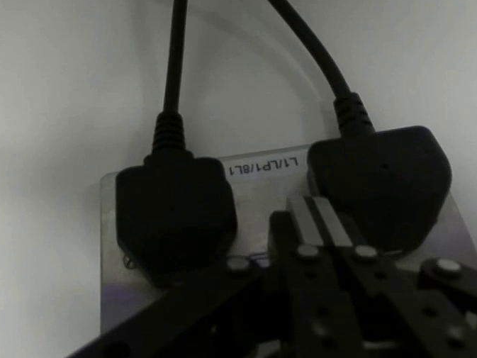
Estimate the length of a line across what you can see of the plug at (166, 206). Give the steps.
True size ≈ 5.0 cm
Endpoints: (120, 247), (219, 161)
Apparent size = √((219 − 120)² + (247 − 161)²) = 131 px
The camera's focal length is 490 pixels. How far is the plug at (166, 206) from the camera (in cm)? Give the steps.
Distance = focal length × true size / apparent size = 490 × 5.0 / 131 = 18.7 cm
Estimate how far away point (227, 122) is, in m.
0.231
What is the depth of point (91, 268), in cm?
19.9
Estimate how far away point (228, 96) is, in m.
0.239
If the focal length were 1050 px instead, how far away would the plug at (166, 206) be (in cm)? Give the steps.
Distance = focal length × true size / apparent size = 1050 × 5.0 / 131 = 40.1 cm
